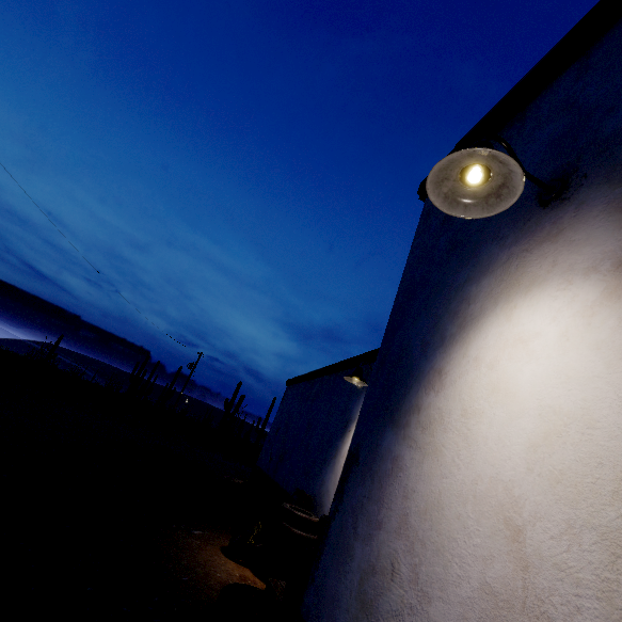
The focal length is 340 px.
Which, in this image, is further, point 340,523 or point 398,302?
point 398,302

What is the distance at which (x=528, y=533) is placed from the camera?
1255mm

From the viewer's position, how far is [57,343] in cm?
3932

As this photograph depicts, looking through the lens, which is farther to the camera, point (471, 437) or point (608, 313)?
point (471, 437)

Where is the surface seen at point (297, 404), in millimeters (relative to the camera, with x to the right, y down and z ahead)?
(-438, 3137, 11211)

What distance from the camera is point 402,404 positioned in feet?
7.96

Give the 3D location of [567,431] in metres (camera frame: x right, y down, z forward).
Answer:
(0.98, 0.46, 1.31)

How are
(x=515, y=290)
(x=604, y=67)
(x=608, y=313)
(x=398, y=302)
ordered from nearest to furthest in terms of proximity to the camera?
(x=608, y=313)
(x=515, y=290)
(x=604, y=67)
(x=398, y=302)

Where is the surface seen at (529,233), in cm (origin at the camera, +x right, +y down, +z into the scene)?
(128, -45, 204)

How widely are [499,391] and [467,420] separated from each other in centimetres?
23

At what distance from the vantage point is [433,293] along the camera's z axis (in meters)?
2.76

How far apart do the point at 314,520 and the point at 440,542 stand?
438cm

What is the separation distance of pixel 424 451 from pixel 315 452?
6415mm

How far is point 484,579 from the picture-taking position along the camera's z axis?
52.0 inches

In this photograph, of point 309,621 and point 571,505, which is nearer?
point 571,505

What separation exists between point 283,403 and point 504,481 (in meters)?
12.2

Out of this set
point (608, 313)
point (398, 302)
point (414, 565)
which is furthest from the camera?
point (398, 302)

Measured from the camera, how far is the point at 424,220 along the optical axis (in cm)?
369

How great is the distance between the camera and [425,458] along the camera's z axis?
1956 millimetres

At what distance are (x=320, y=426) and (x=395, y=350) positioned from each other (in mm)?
5998

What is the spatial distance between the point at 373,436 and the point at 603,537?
1.61 meters

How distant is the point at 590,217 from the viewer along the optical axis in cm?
169

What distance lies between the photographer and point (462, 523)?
1.53m
